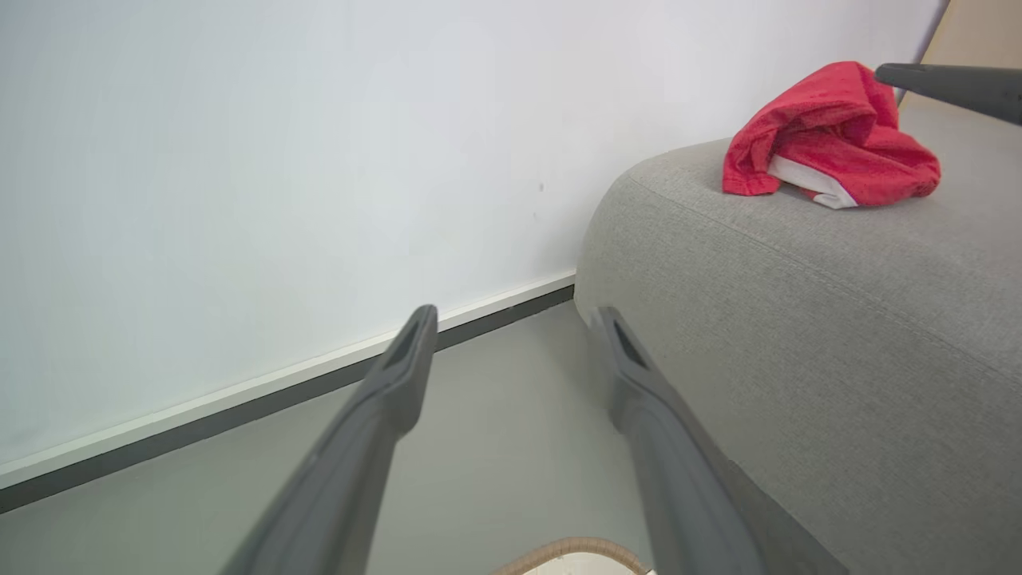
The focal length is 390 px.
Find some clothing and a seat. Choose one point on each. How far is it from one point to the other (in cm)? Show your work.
Clothing: pixel (830, 136), depth ≈ 35.0 cm
Seat: pixel (799, 303), depth ≈ 33.1 cm
Gap across the image ≈ 16.3 cm
Depth gap = 35.0 − 33.1 = 1.9 cm
Total distance = √(gap across the image² + depth gap²) = √(16.3² + 1.9²) = 16.4 cm
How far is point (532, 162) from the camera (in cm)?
57.0
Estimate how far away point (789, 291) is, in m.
0.338
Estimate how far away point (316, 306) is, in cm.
51.1
